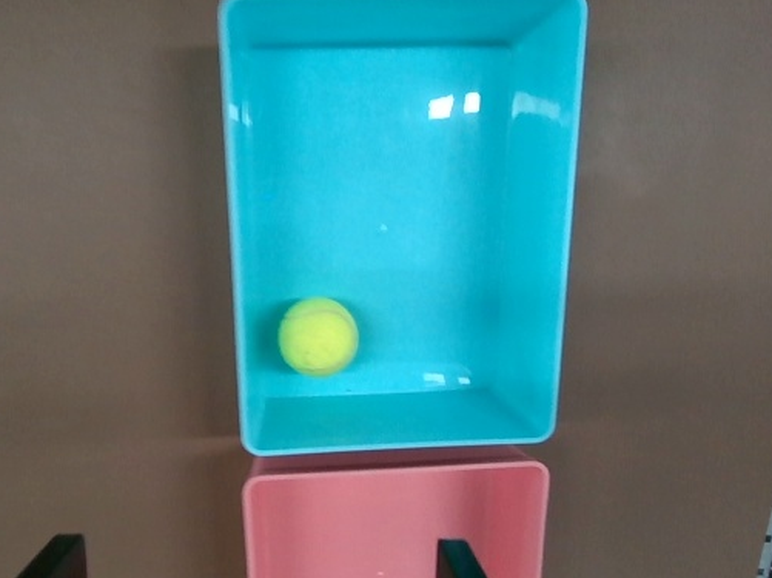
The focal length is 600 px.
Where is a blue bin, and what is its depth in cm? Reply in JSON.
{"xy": [402, 120], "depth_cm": 48.0}
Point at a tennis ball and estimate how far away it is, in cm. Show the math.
Location: (318, 332)
Opposite edges: (279, 336), (358, 336)
Size in the image = 358 - 279 = 79 px
True size ≈ 6.3 cm
Depth = focal length × true size / size in the image = 600 × 6.3 / 79 = 47.8 cm
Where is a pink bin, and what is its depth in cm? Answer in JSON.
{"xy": [341, 540], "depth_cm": 57.1}
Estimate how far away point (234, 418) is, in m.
0.536
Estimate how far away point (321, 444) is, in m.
0.444
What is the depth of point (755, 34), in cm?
47.6
